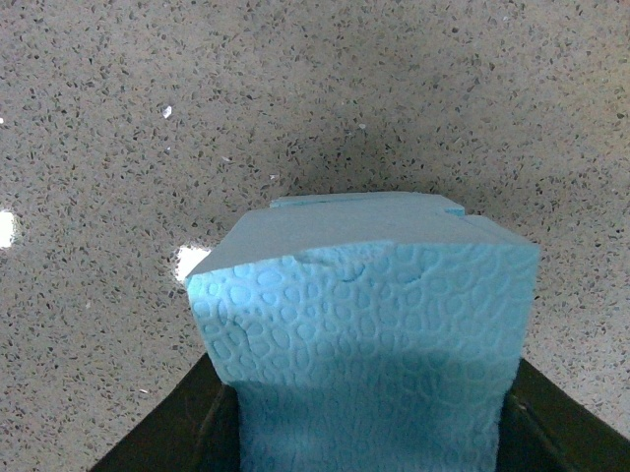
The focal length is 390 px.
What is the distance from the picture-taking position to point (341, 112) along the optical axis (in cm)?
18.2

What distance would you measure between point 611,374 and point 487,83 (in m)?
0.166

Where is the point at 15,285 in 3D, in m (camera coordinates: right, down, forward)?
(-0.143, 0.021, 0.186)

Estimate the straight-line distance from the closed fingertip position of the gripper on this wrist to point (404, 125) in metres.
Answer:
0.114

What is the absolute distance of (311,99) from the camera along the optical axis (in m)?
0.181

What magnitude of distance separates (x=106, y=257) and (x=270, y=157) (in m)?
0.091

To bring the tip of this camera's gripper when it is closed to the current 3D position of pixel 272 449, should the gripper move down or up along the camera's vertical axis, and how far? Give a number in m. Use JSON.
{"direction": "down", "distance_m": 0.020}

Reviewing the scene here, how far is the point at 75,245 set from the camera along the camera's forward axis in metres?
0.185

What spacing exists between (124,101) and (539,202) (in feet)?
0.663

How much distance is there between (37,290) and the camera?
187mm

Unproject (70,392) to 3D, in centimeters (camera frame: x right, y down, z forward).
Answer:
(-12.2, 7.5, 19.4)

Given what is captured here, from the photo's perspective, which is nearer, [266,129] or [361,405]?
[361,405]

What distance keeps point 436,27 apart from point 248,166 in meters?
0.107

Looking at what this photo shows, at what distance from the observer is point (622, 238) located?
0.196m

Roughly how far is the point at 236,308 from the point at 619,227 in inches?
8.31

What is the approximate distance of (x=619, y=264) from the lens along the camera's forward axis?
19.8cm

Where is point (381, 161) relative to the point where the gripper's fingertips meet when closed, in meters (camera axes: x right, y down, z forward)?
(0.021, -0.056, 0.083)

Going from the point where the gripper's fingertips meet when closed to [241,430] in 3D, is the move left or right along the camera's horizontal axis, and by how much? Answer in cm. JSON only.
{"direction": "left", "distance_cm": 2.3}

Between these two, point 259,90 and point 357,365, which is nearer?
point 357,365

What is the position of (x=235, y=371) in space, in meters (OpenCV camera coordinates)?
(-0.014, 0.023, 0.070)

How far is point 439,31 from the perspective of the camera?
179 millimetres

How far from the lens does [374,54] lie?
0.588 ft

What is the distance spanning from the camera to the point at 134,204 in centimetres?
18.3

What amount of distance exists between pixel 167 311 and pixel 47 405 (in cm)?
7.8

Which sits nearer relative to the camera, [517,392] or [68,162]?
[517,392]
